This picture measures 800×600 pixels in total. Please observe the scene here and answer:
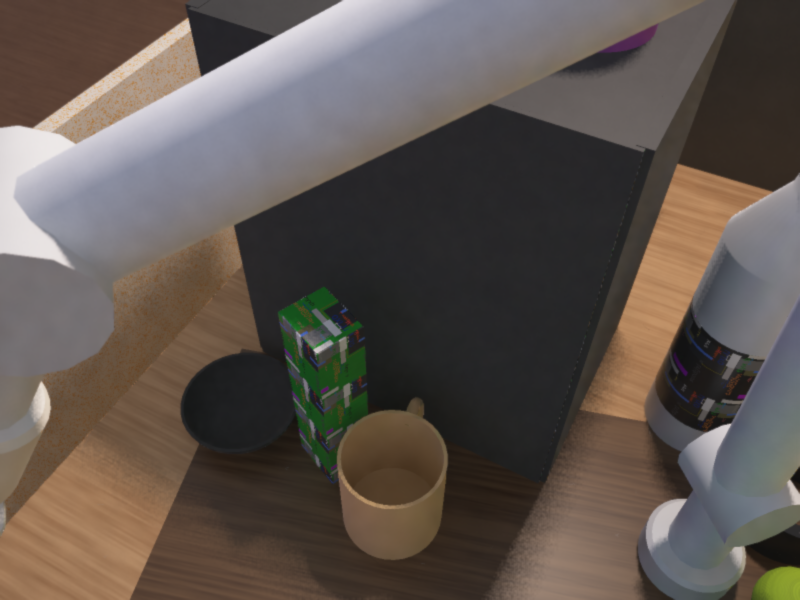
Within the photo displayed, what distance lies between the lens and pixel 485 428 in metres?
0.66

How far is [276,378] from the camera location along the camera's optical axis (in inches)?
28.69

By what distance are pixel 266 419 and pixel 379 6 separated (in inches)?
21.85

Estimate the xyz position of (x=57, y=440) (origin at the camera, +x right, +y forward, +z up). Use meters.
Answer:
(-0.399, 0.861, -0.164)

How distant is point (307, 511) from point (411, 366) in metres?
0.16

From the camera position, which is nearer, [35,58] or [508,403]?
[508,403]

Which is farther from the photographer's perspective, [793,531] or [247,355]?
[247,355]

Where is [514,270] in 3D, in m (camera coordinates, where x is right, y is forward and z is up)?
(0.078, 0.501, 0.020)

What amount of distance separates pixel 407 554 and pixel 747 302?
0.34 metres

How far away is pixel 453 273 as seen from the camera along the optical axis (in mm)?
535

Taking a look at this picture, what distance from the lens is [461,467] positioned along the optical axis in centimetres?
68.4

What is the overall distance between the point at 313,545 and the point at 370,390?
0.15 meters

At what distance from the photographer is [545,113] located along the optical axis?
1.357ft

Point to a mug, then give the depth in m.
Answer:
(392, 475), 0.674 m

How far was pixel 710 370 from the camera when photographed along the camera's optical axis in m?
0.61

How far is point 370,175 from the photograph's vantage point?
50.9cm

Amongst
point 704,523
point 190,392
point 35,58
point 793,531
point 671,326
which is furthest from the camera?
point 35,58

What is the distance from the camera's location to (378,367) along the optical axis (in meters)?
0.68
